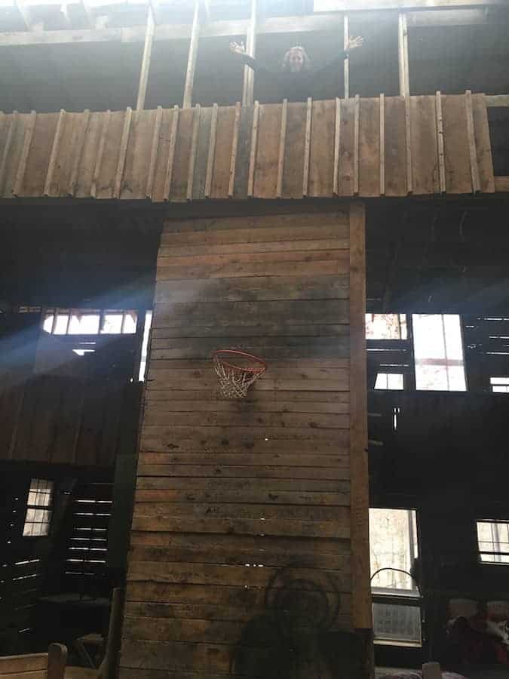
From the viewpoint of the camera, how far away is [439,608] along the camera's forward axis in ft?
41.4

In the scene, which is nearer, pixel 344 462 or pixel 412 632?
pixel 344 462

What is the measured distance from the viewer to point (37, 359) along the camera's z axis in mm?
10523

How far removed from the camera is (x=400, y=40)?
840cm

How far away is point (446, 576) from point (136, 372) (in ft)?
30.6

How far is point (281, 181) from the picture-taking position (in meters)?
7.08

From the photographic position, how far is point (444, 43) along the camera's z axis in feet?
33.7

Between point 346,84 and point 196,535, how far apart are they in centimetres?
664

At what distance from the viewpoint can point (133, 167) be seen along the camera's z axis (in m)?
7.45

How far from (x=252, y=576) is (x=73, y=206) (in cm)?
549

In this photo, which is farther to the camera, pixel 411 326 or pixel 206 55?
pixel 411 326

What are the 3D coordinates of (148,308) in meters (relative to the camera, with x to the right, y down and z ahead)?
(-2.91, -0.84, 14.78)

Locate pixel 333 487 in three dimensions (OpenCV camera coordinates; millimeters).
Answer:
(890, 1665, 6031)

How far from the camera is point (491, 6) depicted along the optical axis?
9.34 meters

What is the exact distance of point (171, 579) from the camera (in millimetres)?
5945

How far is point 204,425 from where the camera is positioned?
21.3 feet

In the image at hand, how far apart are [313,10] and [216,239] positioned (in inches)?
223

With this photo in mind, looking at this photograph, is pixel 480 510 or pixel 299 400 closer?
pixel 299 400

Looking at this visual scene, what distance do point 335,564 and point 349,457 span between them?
115 centimetres

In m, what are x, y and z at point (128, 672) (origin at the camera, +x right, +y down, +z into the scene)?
(-1.32, 3.50, 5.64)

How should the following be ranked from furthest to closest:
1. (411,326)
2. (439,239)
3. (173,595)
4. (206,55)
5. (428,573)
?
1. (411,326)
2. (428,573)
3. (206,55)
4. (439,239)
5. (173,595)

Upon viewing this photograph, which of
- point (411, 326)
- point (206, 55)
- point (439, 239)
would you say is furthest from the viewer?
point (411, 326)

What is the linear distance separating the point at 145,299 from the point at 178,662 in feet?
27.8
